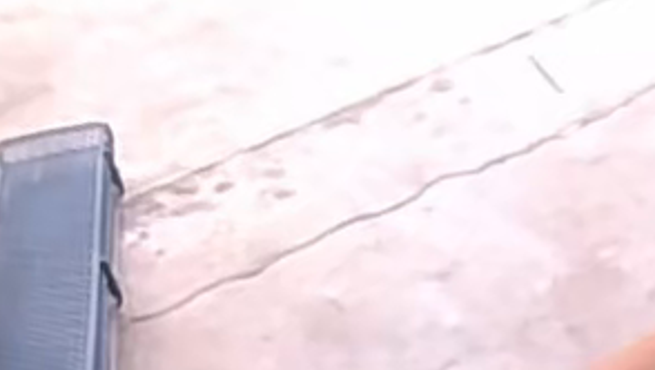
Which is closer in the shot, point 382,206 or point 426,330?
point 426,330

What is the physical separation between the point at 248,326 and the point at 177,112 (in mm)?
504

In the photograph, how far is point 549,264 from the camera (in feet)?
5.138

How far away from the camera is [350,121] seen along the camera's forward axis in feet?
6.031

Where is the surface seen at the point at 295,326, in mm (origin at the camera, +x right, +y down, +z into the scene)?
(-36, 158, 1544)

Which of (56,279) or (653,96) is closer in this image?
(56,279)

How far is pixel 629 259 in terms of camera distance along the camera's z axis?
5.098 feet

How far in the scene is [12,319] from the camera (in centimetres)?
161.4

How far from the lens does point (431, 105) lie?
6.038 ft

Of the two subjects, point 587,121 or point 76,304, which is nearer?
point 76,304

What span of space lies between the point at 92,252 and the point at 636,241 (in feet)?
2.100

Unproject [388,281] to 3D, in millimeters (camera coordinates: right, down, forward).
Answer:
(71, 112, 1585)

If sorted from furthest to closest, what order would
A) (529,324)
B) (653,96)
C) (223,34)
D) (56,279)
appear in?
(223,34), (653,96), (56,279), (529,324)

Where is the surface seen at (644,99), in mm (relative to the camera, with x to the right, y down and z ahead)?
(421, -114, 1796)

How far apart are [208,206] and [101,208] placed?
0.135 metres

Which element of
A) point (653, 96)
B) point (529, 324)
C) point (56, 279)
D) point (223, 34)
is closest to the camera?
point (529, 324)

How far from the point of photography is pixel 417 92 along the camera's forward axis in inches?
74.12

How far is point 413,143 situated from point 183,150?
35.1 cm

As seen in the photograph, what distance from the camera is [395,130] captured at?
1.816 meters

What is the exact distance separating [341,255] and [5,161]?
1.632 ft

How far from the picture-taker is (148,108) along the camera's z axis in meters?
1.982

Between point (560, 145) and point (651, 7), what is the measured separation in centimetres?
33.2

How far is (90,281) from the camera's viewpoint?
161.5 centimetres
